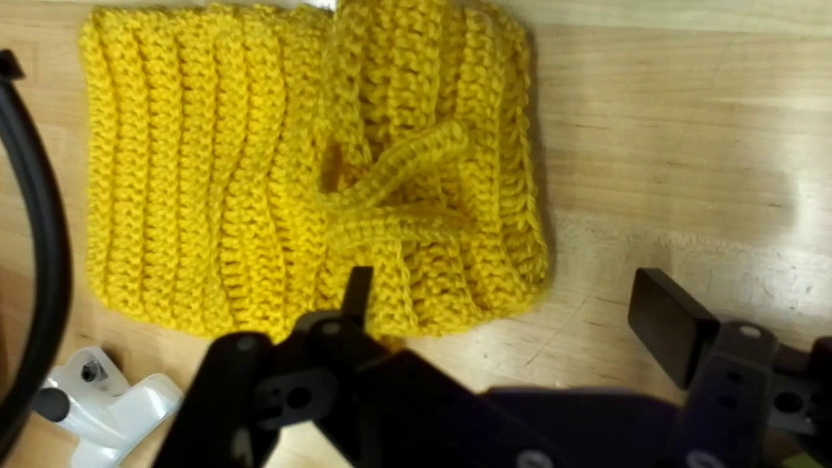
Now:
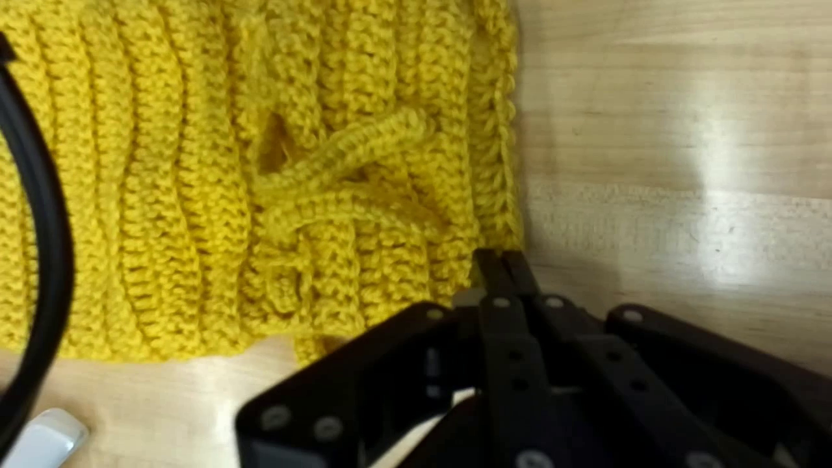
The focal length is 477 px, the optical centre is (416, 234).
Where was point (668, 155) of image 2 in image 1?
[750, 211]
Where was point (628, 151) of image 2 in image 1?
[709, 203]
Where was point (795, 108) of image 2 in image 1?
out of view
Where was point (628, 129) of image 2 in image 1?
[712, 182]
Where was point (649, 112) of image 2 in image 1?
[735, 168]
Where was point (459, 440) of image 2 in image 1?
on the gripper
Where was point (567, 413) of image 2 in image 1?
on the gripper
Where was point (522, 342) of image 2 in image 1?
on the gripper
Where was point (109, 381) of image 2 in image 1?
hidden
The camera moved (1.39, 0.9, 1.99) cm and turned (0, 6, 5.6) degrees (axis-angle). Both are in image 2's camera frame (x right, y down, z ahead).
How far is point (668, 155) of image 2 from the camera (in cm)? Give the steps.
Same point in image 1: (750, 211)
Lens distortion: small
Corrected for the turn = (750, 211) rotated by (0, -6, -5.6) degrees = (677, 184)
Parallax in y = 184 - 155 = 29 px
Pixels from centre = 184 - 234 = -50 px
Depth = (focal length * move down - pixels from centre * move ahead) / parallax = (477 * 0.9 - (-50) * 1.99) / 29 = (429.3 - (-99.5)) / 29 = 528.8 / 29 = 18.2 cm
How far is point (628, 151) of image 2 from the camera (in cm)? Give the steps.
Same point in image 1: (709, 203)
Lens distortion: small
Corrected for the turn = (709, 203) rotated by (0, -6, -5.6) degrees = (640, 180)
Parallax in y = 180 - 151 = 29 px
Pixels from centre = 180 - 234 = -54 px
Depth = (focal length * move down - pixels from centre * move ahead) / parallax = (477 * 0.9 - (-54) * 1.99) / 29 = (429.3 - (-107.46)) / 29 = 536.76 / 29 = 18.5 cm
